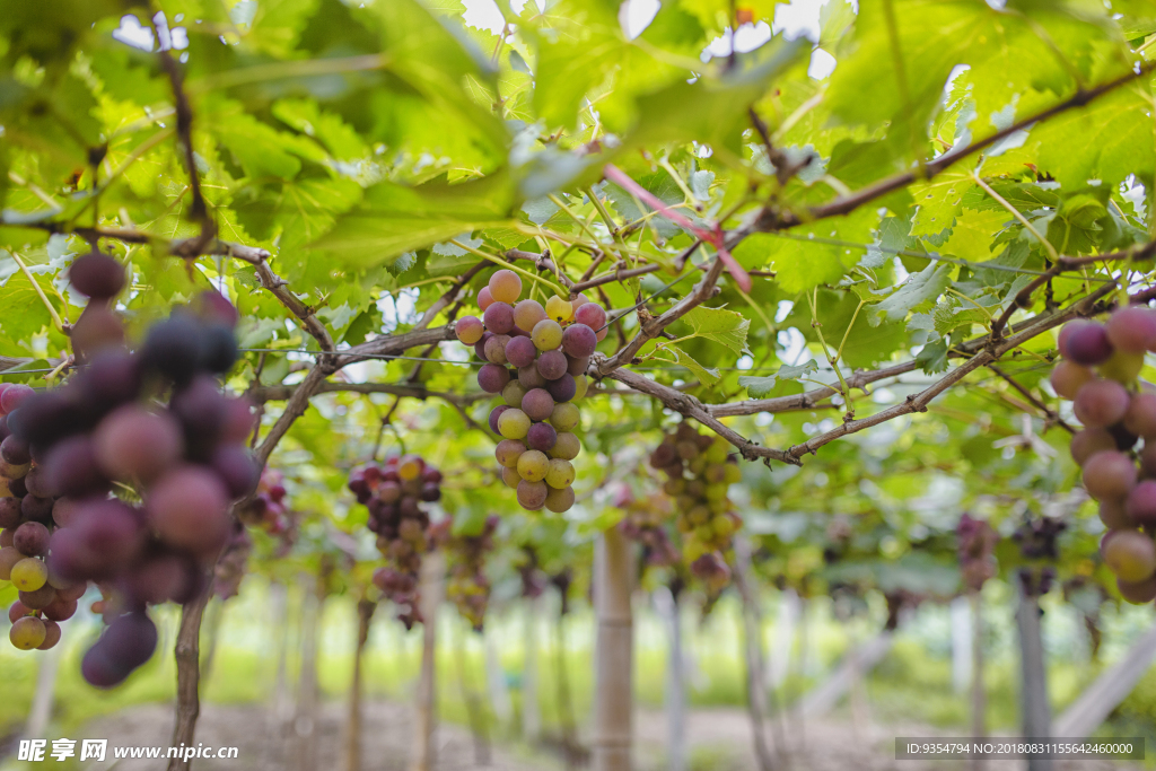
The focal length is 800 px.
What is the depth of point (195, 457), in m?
0.364
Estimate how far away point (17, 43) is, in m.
0.413
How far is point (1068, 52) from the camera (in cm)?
47.4
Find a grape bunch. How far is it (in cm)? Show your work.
Pixel: (533, 383)
Edges: (517, 274), (549, 510)
Span in pixels = √((549 - 517)² + (510 - 274)²) = 238 px
Physical span ≈ 17.5 cm
Depth = focal length × physical span / span in pixels = 800 × 17.5 / 238 = 58.8 cm
